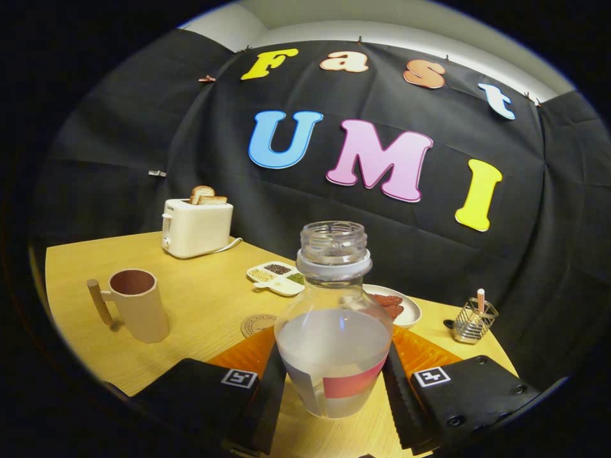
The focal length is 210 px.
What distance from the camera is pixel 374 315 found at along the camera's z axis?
90 millimetres

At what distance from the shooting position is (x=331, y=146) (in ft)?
2.36

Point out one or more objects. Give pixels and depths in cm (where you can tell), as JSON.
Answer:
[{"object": "coaster", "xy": [256, 325], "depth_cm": 30.1}, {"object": "bottle", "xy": [334, 331], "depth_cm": 8.3}, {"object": "cup", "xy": [137, 305]}]

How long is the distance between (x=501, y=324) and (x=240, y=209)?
125.7 centimetres

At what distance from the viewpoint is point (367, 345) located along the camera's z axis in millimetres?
79

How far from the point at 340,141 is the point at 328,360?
30.78 inches

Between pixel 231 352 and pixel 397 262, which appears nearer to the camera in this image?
pixel 231 352

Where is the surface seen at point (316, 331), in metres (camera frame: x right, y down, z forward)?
(0.004, 0.053, 0.085)

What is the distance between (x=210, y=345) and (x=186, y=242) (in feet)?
1.19

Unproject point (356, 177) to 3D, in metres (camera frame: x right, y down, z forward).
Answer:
(0.176, -0.210, 0.701)

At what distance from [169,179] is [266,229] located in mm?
746

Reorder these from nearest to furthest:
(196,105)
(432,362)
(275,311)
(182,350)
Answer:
(432,362) < (182,350) < (275,311) < (196,105)

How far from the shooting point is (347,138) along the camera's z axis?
27.61 inches

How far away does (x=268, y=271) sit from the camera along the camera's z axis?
544 millimetres

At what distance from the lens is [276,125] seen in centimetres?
78.1

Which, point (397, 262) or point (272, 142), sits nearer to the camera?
point (397, 262)

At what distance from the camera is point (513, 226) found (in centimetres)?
51.8

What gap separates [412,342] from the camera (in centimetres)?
9.1
